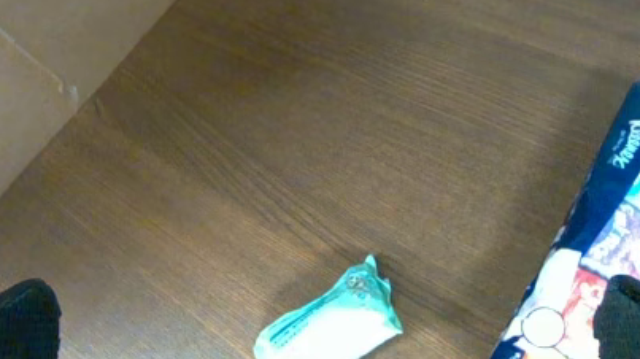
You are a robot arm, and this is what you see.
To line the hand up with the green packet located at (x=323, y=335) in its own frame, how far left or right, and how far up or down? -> Left 1.7 cm, down 22.8 cm.
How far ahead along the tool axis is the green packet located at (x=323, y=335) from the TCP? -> 19.6 cm.
